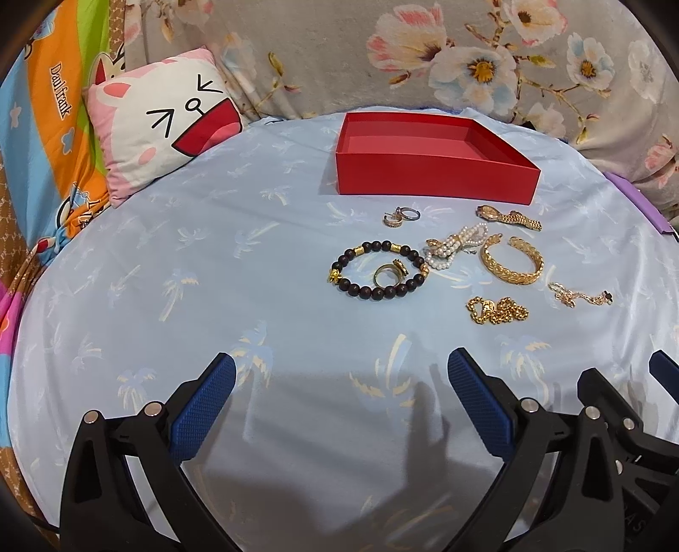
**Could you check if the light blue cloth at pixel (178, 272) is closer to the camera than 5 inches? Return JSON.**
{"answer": false}

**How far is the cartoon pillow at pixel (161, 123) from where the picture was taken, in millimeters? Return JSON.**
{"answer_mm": 368}

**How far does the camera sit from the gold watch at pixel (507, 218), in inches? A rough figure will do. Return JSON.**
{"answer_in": 9}

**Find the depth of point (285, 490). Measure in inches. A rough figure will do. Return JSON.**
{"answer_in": 4}

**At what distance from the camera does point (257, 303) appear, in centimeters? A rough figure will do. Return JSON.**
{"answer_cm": 18}

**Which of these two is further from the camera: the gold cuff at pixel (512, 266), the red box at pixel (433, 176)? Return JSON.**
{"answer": "red box"}

